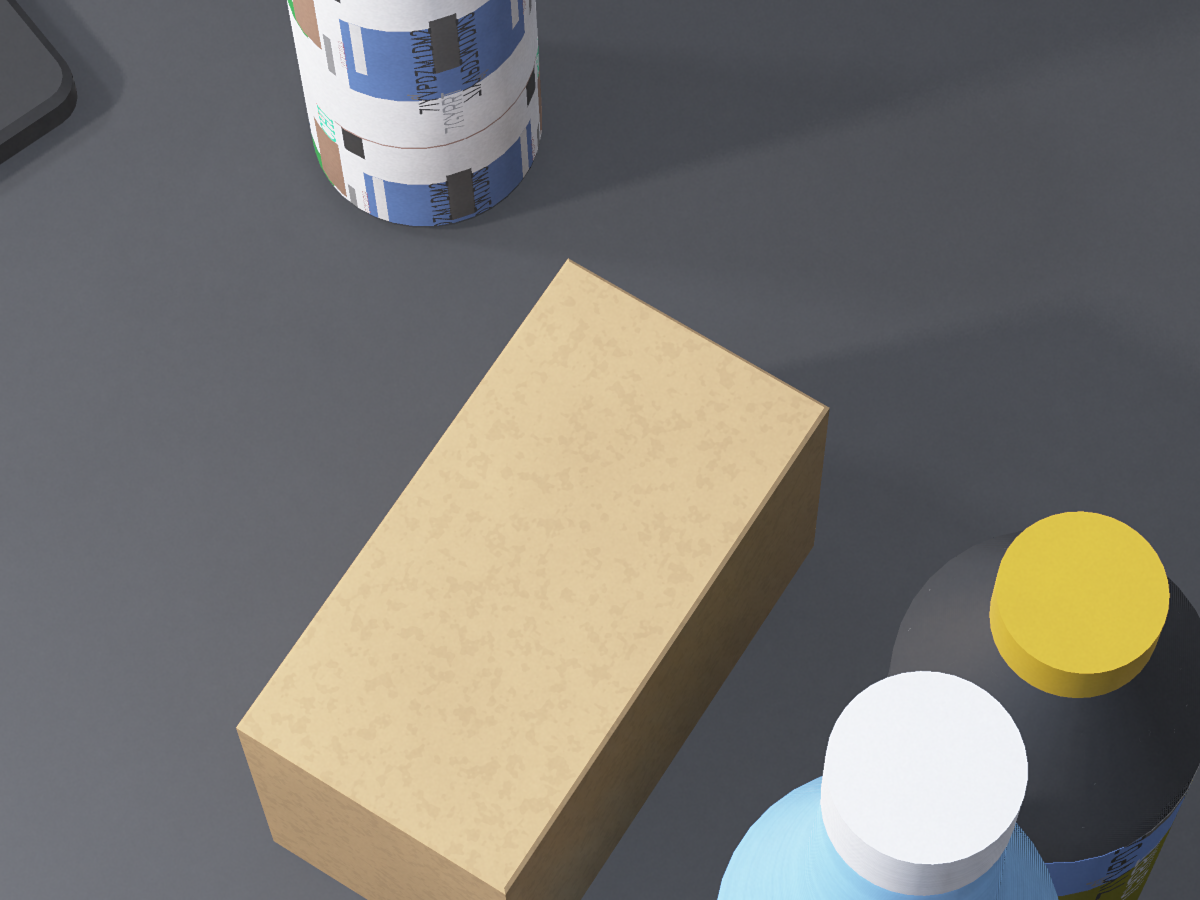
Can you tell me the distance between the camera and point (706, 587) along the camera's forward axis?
715mm

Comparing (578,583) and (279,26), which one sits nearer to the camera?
(578,583)

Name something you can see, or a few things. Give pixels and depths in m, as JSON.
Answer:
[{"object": "box", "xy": [541, 610], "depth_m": 0.713}]

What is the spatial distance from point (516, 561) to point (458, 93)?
11.4cm

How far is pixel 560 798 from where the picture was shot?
2.291ft

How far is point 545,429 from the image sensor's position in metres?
0.73

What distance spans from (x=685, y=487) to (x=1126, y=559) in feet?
0.39

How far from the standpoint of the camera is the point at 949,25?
851mm

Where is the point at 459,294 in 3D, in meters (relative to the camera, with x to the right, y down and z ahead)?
(-0.032, -0.035, 0.826)

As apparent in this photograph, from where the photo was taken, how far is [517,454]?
0.73 meters

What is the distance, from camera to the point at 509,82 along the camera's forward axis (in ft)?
2.58

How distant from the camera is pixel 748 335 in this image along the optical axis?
2.695ft

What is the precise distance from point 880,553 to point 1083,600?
0.17m

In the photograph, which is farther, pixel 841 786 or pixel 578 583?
pixel 578 583

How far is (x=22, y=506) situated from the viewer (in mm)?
808

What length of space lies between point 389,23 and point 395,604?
0.12 meters

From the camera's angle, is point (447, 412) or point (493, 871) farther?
point (447, 412)

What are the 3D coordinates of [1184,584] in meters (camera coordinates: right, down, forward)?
(0.128, 0.029, 0.797)
